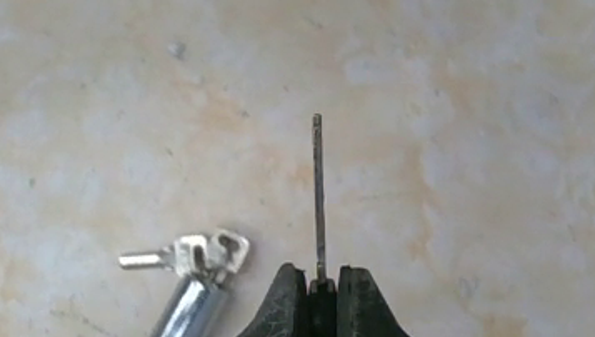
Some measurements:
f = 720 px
Query: how far away is the point at column 335, row 69 from the camera in this shot
a) 0.789 m
b) 0.336 m
c) 0.515 m
Result: b) 0.336 m
Query: Is the point at column 484, row 221 more distant from the camera than 0.81 m?
a) Yes
b) No
Result: b) No
Query: Give the depth of the point at column 567, row 94 relative to the camera.
a) 0.156 m
b) 0.327 m
Result: b) 0.327 m
